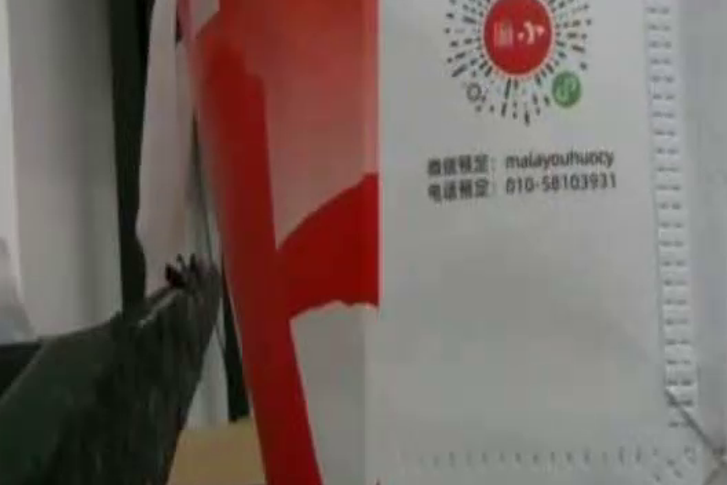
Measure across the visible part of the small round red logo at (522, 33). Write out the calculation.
Physical size: about 2.2 cm
Endpoints: (483, 33), (552, 33)
Apparent size = 552 - 483 = 69 px
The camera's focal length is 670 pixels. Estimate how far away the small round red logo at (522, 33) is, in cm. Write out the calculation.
Distance = focal length * physical size / apparent size = 670 * 2.2 / 69 = 21.4 cm
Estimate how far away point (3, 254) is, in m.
0.72
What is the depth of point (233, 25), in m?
0.24
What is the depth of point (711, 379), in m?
0.20
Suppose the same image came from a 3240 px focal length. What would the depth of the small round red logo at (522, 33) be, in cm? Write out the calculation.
Distance = focal length * physical size / apparent size = 3240 * 2.2 / 69 = 103.3 cm
